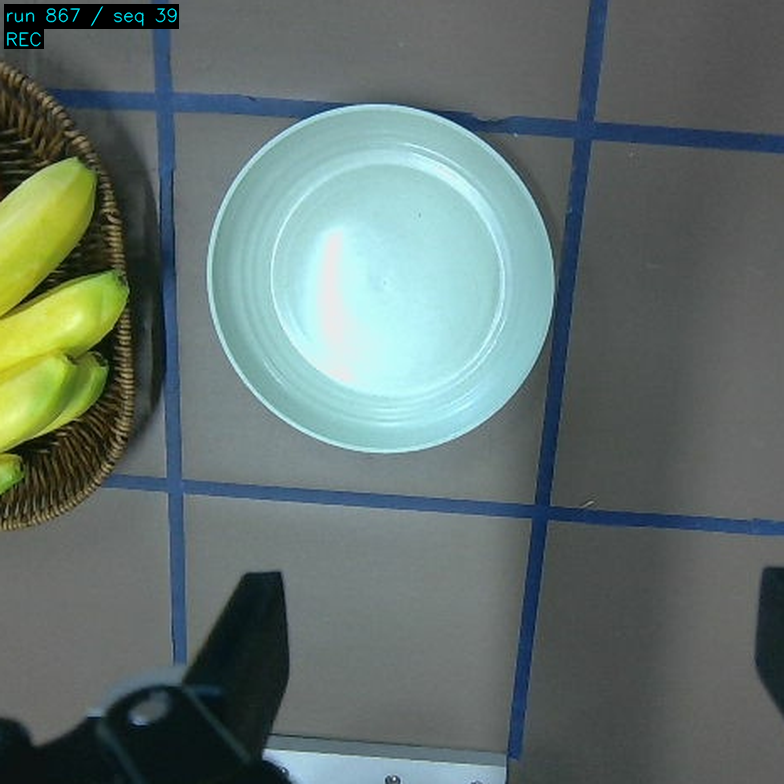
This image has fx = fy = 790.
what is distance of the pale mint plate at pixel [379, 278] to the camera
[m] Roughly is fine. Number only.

0.47

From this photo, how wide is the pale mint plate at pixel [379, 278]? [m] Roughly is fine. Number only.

0.20

